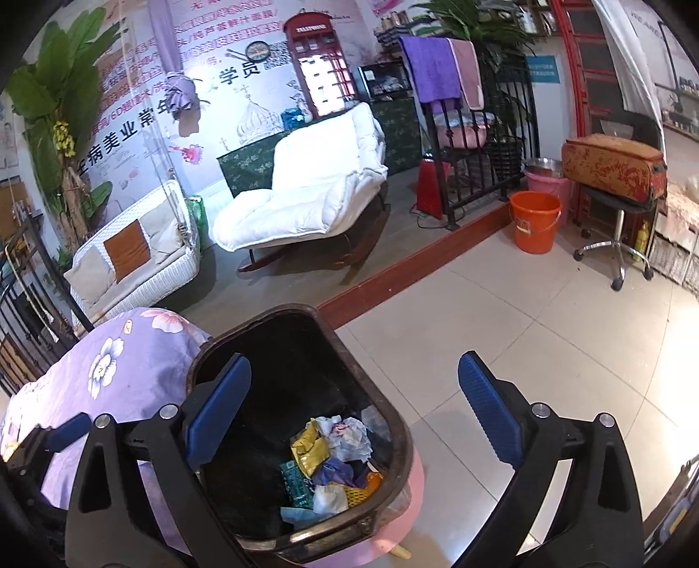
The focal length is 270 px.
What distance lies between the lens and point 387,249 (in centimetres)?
132.2

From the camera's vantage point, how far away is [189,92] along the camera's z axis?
1458 mm

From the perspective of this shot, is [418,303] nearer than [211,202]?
Yes

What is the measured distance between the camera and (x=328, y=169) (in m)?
1.56

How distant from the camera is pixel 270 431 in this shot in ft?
1.41

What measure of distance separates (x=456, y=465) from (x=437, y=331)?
0.53 m

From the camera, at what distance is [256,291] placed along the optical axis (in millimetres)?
1348

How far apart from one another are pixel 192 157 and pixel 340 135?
1507 mm

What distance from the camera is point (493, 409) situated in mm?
77

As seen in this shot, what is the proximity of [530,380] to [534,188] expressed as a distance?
110.0cm

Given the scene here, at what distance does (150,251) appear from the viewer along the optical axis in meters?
1.47

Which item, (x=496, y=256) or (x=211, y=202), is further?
(x=211, y=202)

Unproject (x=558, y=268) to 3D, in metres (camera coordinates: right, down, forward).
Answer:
(0.982, -0.070, 1.035)

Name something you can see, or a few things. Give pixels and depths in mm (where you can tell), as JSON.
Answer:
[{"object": "orange bucket", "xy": [535, 221], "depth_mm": 1051}, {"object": "bin", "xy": [393, 472], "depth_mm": 160}, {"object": "purple cover", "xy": [122, 363]}, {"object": "trash", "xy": [332, 463], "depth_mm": 369}, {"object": "white chair", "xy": [306, 197]}, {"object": "pale tiled floor", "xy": [546, 350], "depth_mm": 755}]

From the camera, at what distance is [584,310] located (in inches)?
31.56

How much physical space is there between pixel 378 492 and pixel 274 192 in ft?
5.33

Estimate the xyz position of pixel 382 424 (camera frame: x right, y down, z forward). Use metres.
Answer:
(0.024, 0.127, 0.216)
